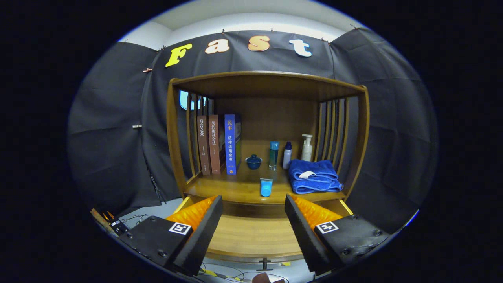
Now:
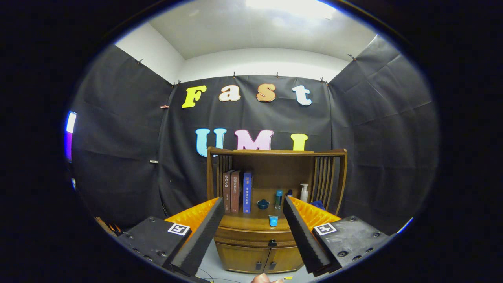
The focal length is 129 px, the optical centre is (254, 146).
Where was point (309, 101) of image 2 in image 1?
[309, 53]
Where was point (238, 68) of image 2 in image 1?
[228, 27]
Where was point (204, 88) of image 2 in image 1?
[189, 45]
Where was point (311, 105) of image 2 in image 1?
[312, 57]
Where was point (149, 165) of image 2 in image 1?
[133, 131]
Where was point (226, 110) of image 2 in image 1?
[213, 61]
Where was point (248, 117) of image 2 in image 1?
[237, 64]
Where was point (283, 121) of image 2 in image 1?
[279, 68]
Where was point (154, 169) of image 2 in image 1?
[138, 135]
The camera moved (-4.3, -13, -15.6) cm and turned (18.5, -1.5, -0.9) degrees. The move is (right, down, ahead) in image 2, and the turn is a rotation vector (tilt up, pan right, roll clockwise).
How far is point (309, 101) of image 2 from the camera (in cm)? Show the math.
Same point in image 1: (309, 53)
Lens distortion: too large to triangulate
Depth by eye: about 125.0 cm
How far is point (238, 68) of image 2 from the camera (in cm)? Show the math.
Same point in image 1: (228, 27)
Lens distortion: too large to triangulate
Depth by eye: about 147.0 cm
